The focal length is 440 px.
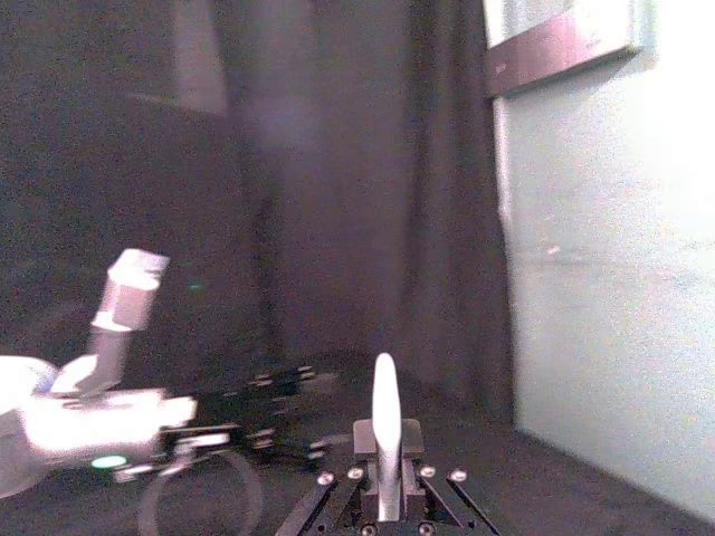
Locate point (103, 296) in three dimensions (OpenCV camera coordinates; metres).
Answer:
(-0.422, 0.046, 0.727)

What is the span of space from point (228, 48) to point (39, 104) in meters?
0.299

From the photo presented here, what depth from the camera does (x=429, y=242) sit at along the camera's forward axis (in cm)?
86.8

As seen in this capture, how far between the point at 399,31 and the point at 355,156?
0.238 m

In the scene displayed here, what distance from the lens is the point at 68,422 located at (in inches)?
12.78

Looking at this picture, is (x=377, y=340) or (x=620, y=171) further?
(x=377, y=340)

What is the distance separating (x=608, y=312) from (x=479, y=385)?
0.960ft

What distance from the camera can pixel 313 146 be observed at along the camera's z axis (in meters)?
0.800

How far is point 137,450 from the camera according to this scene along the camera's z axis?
33.7 cm

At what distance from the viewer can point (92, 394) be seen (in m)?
0.330

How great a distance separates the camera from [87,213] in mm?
699

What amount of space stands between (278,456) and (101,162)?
0.583m

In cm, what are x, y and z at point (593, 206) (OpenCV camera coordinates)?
(38.6, -10.3, 71.2)

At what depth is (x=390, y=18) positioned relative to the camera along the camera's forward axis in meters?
0.790

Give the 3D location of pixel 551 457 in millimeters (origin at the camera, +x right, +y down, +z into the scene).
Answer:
(205, 198, 460)

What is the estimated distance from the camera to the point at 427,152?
842 millimetres

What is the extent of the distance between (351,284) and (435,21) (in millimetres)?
514

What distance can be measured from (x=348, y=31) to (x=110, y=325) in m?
0.687

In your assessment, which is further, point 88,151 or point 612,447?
point 612,447

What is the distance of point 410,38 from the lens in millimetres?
802

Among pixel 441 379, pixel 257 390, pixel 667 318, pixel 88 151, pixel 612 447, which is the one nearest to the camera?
pixel 257 390

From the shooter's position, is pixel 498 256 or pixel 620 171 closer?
pixel 620 171

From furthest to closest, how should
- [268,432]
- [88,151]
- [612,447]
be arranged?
[612,447], [88,151], [268,432]
